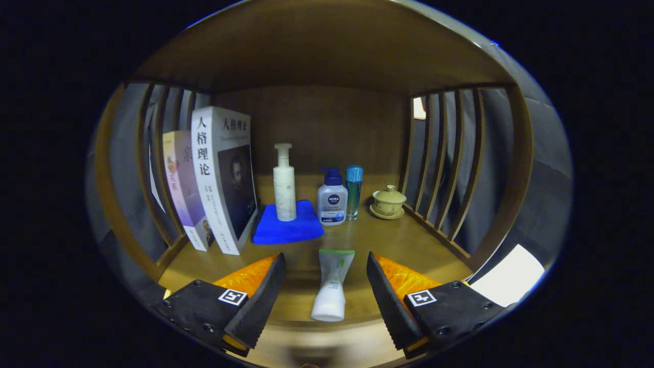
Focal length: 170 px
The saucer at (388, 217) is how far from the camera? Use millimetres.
370
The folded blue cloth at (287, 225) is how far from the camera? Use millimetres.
305
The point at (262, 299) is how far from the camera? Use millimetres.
74
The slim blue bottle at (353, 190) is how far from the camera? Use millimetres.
348
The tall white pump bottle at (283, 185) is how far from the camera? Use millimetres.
309
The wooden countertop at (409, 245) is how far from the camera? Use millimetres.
283
